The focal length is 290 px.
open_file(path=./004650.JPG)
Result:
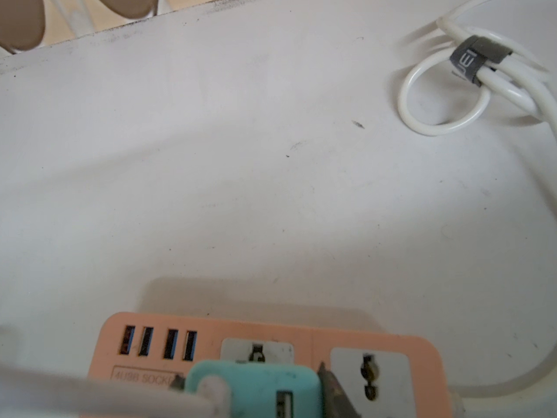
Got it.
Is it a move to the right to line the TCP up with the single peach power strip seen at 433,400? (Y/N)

Y

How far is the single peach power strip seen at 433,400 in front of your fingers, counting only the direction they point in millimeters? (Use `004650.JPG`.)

I'd say 18 millimetres.

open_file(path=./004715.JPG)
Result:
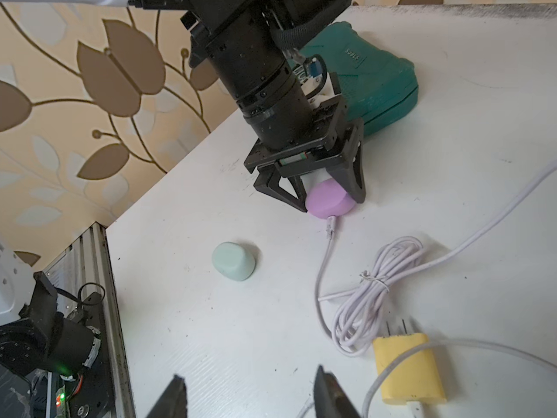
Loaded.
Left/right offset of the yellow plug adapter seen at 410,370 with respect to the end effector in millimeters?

Best guess: 121 millimetres right.

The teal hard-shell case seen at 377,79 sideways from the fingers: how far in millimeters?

Close to 159 millimetres right.

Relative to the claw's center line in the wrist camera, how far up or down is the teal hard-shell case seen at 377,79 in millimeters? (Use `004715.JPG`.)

Looks like 78 millimetres up.

